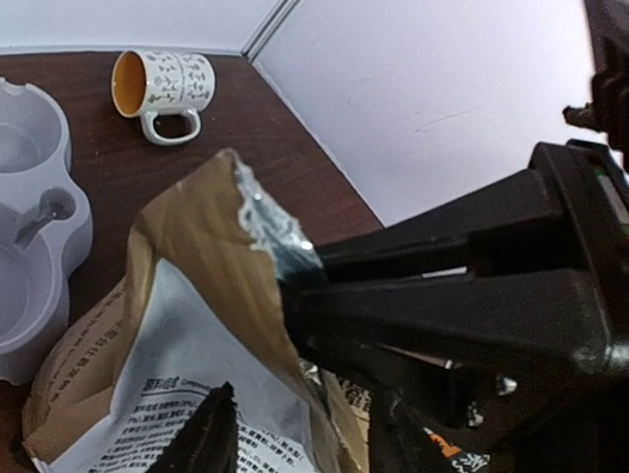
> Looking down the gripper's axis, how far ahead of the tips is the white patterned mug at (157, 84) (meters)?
The white patterned mug at (157, 84) is 0.405 m ahead.
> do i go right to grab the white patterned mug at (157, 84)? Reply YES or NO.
NO
